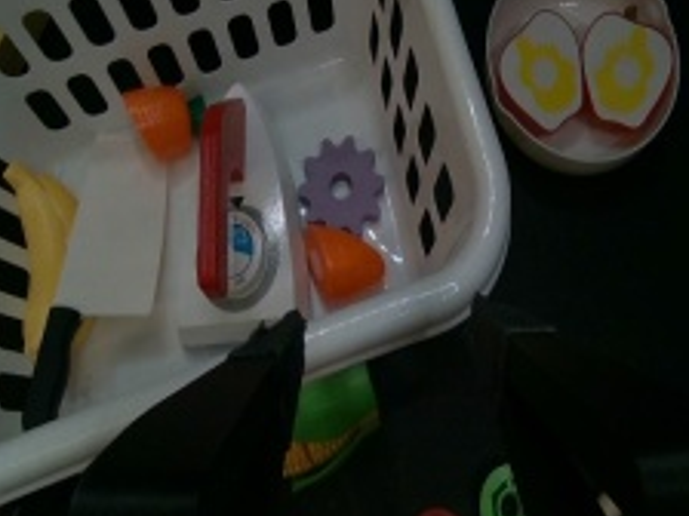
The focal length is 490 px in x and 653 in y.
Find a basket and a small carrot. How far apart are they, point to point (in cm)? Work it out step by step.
Basket: at (432, 93), depth ≈ 22.3 cm
Small carrot: at (161, 112), depth ≈ 29.4 cm
Gap in the image plane ≈ 15.6 cm
Depth gap = 29.4 − 22.3 = 7.1 cm
Straight-line distance = √(gap in the image plane² + depth gap²) = √(15.6² + 7.1²) = 17.1 cm
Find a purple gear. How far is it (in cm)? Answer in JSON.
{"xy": [346, 179], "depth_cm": 30.7}
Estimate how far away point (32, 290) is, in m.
0.28
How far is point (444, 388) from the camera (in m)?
0.28
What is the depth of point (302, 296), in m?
0.28
